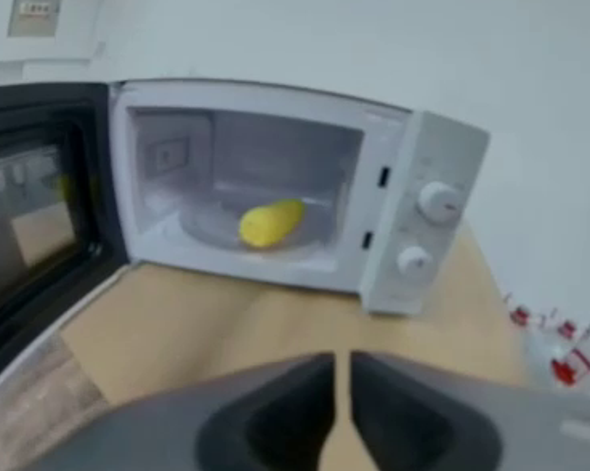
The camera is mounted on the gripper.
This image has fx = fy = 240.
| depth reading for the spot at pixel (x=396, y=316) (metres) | 0.302 |
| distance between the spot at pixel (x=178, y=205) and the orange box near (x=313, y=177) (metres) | no orange box in this image |
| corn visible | yes |
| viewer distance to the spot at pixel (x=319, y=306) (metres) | 0.312 |
